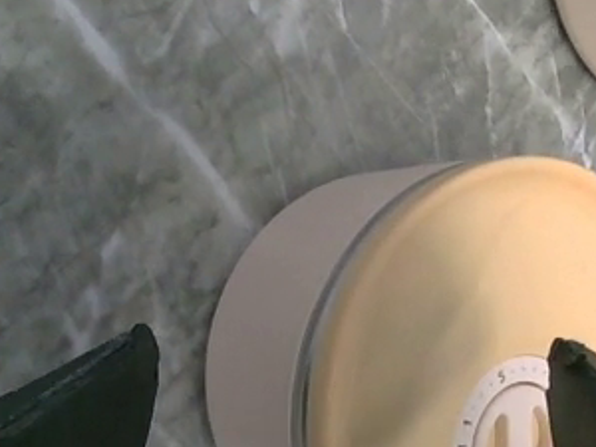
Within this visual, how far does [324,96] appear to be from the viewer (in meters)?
0.234

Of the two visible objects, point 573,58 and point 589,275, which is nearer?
point 589,275

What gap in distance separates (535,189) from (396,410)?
0.060 meters

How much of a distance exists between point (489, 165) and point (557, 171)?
2.1 centimetres

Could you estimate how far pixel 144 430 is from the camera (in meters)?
0.147

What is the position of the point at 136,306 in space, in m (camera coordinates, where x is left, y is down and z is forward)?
(0.042, 0.022, 0.208)

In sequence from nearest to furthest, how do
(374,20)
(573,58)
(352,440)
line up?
(352,440), (374,20), (573,58)

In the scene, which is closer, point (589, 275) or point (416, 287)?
point (416, 287)

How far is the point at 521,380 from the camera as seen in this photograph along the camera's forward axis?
0.596ft

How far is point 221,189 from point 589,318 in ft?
0.341

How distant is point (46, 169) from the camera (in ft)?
0.650

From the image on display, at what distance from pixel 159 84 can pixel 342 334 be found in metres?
0.094

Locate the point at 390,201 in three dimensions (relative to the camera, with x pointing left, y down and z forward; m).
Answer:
(-0.020, -0.005, 0.169)

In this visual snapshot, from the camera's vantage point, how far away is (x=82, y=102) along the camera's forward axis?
0.202 meters

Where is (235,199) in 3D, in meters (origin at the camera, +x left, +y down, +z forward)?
(0.017, -0.006, 0.221)

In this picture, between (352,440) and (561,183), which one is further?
(561,183)

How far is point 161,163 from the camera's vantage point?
0.211 metres

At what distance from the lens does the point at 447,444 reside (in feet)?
0.559

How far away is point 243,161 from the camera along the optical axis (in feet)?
0.728

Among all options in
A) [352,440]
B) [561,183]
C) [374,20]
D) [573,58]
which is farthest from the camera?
[573,58]

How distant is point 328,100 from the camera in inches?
9.23

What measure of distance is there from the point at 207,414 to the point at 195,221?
0.175 ft

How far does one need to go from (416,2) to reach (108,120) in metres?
0.106
